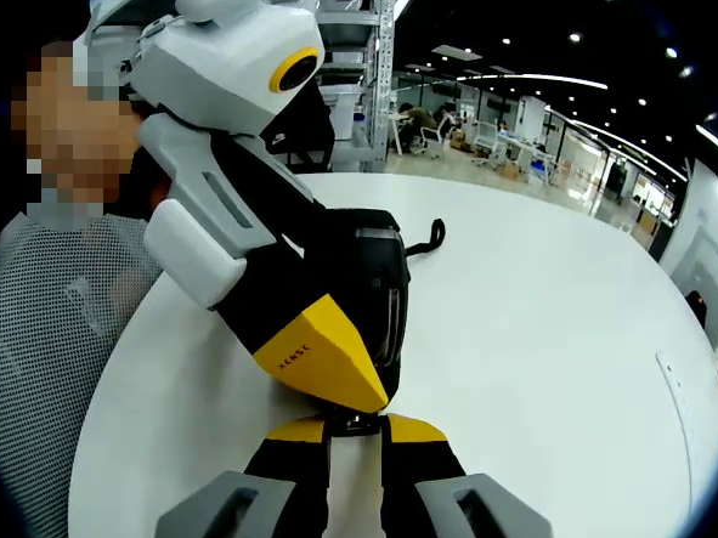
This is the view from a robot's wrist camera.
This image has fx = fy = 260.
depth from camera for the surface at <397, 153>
Roughly 347.5 cm from the viewpoint.
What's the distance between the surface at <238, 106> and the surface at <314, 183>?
34.6 cm
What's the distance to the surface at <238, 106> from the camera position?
Close to 8.0 cm.
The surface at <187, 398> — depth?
Maybe 11.6 cm.
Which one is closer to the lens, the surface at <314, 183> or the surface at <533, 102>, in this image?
The surface at <314, 183>, it seems.
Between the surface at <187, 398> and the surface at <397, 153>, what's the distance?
It's about 385.9 cm.
